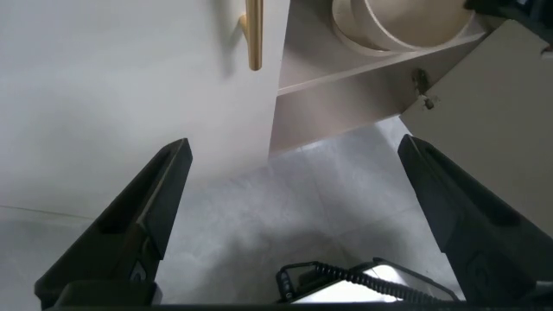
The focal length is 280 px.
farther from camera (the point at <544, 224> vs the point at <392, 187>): the point at <392, 187>
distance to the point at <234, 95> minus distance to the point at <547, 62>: -4.0 in
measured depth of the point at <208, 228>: 29.1 in
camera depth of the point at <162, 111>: 11.8 in
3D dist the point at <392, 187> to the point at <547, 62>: 18.8 in
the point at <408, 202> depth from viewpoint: 32.7 in
